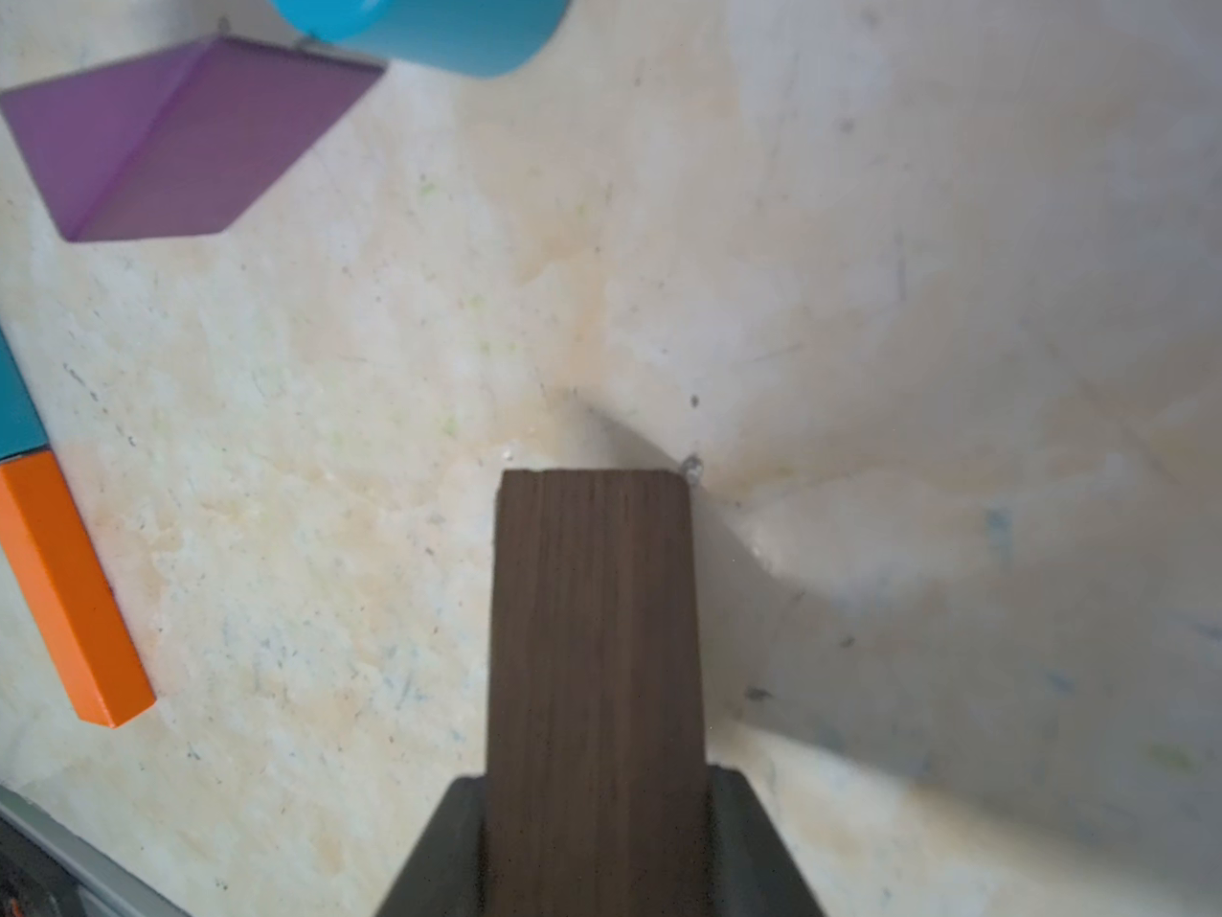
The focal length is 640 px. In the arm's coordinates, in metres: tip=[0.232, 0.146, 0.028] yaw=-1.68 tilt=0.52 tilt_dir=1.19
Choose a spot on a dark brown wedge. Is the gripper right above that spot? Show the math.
Dark brown wedge: at (590, 625)
Going straight down, the gripper lands at: (607, 789)
Error right in the image ~ -0.002 m
Error up in the image ~ 0.027 m
Image right, in the arm's axes = (cos(yaw), sin(yaw)) = (cos(-1.68), sin(-1.68)) = (-0.109, -0.994)
Image up, in the arm's axes = (-sin(yaw), cos(yaw)) = (0.994, -0.109)
Move = error right * image right + error up * image up = -0.002 * (-0.109, -0.994) + 0.027 * (0.994, -0.109) = (0.027, -0.001) m
Goal = tip + move = (0.232, 0.146) + (0.027, -0.001) = (0.259, 0.145) m
Distance to move = sqrt(0.027**2 + (-0.001)**2) = 0.027 m
Lined up (within 0.02 m)? 0.027 >= 0.02, so no
